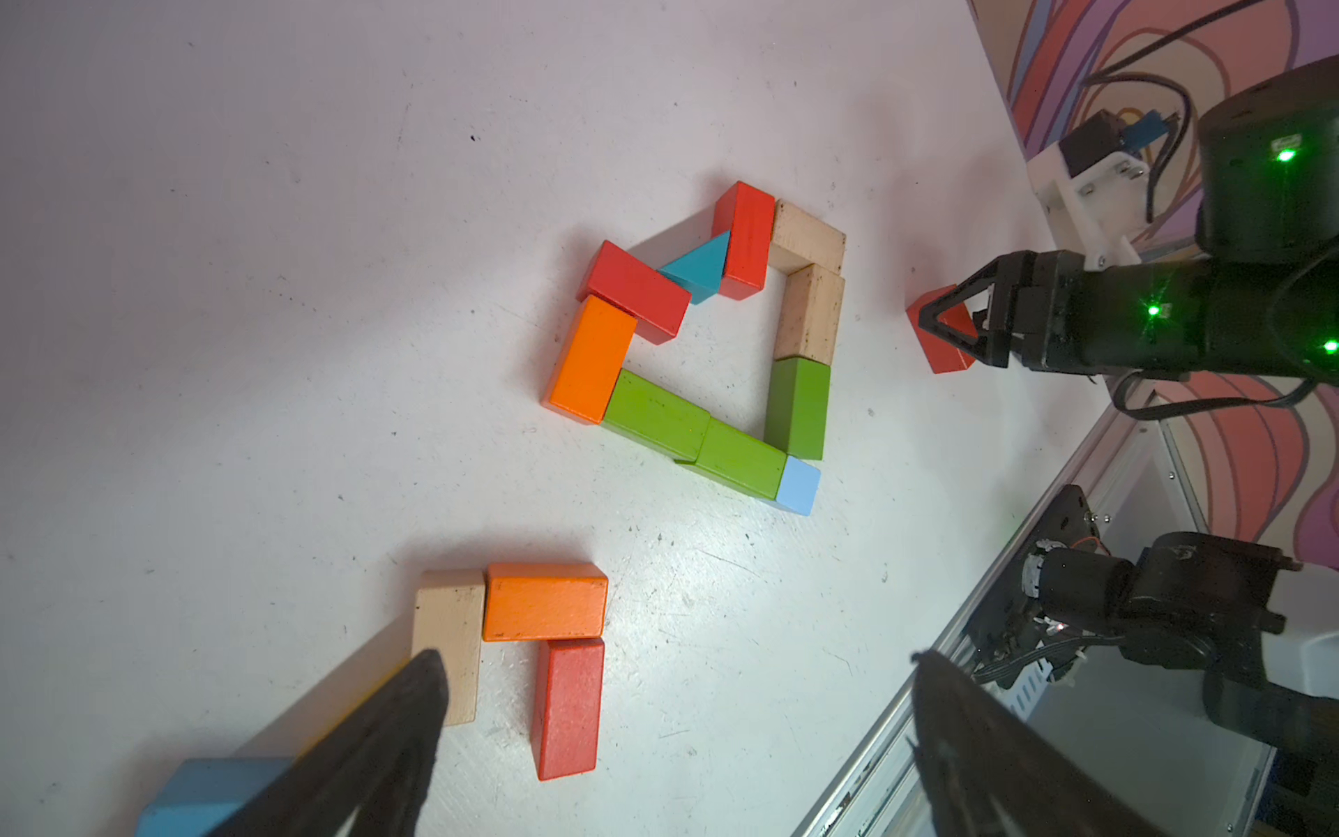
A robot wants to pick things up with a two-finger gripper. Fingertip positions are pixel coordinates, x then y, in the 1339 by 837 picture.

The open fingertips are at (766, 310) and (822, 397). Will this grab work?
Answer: No

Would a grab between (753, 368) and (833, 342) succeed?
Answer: Yes

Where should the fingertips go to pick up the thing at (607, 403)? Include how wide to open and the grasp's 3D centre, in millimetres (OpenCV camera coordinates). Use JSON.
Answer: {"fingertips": [[684, 236], [712, 317]], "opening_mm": 51, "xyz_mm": [17, -81, 304]}

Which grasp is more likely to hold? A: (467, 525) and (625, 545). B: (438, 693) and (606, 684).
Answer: B

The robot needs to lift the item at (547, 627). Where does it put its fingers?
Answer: [[437, 690], [608, 619]]

